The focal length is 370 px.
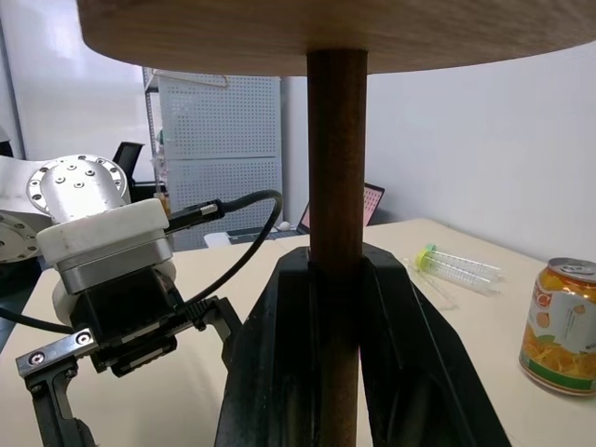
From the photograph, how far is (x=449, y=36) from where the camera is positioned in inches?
2.60

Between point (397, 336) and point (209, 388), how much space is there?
30.5 centimetres

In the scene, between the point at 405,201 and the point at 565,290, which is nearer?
the point at 565,290

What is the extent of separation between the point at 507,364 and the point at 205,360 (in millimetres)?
304

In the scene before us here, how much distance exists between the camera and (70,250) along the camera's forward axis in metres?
0.147

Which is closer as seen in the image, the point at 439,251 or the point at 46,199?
the point at 46,199

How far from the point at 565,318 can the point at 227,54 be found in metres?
0.355

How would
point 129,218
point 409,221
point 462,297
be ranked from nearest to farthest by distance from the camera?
point 129,218, point 462,297, point 409,221

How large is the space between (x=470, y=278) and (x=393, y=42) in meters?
0.532

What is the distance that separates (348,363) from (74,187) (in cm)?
20.3

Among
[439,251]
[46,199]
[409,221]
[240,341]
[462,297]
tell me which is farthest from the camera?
[409,221]

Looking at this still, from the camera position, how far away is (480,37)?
0.067 meters

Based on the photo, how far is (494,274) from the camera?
538 millimetres

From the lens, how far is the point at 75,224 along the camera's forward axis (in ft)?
0.486

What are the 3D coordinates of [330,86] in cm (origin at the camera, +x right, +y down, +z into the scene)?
(0.7, -2.8, 7.4)

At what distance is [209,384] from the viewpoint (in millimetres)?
329

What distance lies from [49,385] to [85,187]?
112 mm

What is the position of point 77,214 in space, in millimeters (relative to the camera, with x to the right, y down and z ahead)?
(-122, -5, 206)

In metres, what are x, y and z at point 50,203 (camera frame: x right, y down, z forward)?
(-0.141, -0.012, 0.211)

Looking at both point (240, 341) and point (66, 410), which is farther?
point (66, 410)

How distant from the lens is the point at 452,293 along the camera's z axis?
0.507 m

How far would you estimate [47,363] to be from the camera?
0.536 ft

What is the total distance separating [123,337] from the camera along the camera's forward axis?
170 mm
